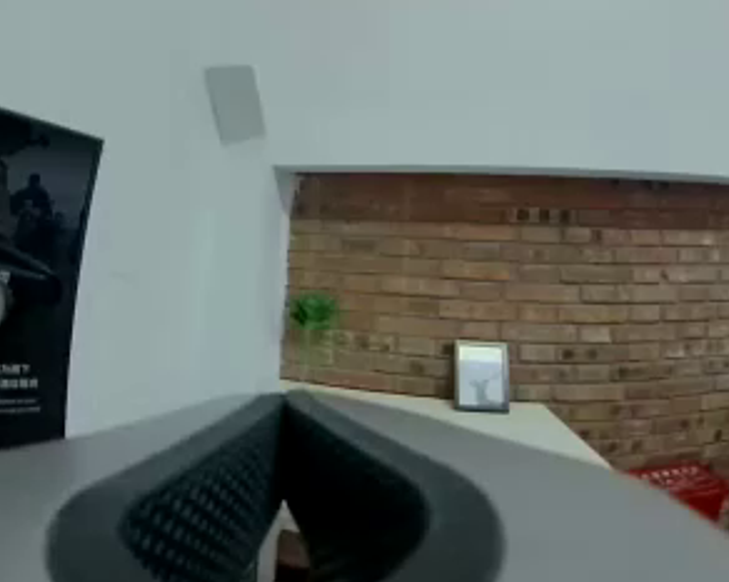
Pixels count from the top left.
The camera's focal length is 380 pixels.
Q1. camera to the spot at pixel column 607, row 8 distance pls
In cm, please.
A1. 93.1 centimetres from the camera.

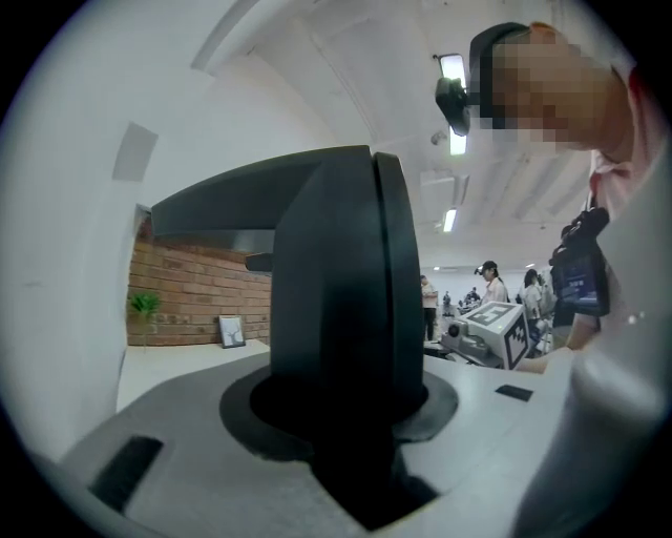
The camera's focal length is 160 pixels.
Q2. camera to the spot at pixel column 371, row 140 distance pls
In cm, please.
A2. 177.0 centimetres from the camera.

